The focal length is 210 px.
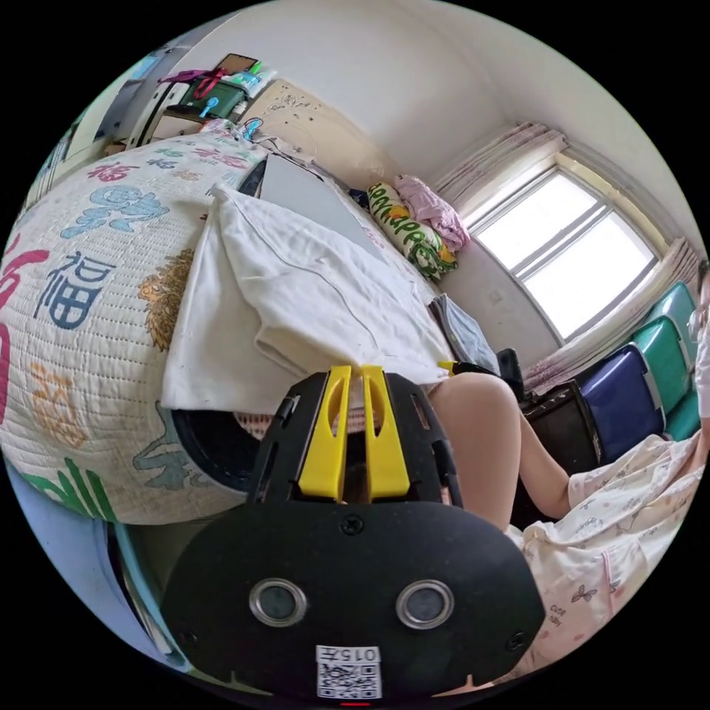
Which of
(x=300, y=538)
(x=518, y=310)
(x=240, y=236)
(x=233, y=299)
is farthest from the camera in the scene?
(x=518, y=310)

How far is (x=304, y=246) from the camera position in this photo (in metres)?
0.44

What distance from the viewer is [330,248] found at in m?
0.49

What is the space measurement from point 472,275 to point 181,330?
9.260 ft

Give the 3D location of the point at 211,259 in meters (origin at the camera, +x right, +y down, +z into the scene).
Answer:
(-0.230, -0.161, 0.258)

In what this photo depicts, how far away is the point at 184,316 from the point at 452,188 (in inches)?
147.46

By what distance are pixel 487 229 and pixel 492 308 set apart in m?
1.57

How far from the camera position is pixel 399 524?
0.150ft

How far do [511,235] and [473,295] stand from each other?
1.31 meters

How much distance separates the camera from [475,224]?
8.154 feet

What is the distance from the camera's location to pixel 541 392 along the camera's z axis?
1.32 metres

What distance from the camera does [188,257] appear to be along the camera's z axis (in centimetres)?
25.9

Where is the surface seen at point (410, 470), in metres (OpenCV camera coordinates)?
(0.019, 0.038, 0.066)

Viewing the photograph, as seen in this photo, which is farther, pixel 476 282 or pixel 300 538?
pixel 476 282

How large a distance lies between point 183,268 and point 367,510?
1.283 ft

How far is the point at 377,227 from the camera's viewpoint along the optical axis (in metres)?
2.04

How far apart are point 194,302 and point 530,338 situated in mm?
2493

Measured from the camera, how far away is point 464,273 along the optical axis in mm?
2309

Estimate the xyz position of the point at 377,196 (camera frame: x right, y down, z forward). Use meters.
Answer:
(0.269, -2.193, 2.241)

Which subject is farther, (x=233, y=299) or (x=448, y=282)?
(x=448, y=282)

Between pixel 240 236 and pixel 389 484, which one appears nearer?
pixel 389 484

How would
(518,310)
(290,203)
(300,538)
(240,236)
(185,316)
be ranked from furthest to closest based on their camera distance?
(518,310), (290,203), (240,236), (185,316), (300,538)

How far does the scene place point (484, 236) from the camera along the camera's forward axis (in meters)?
2.51
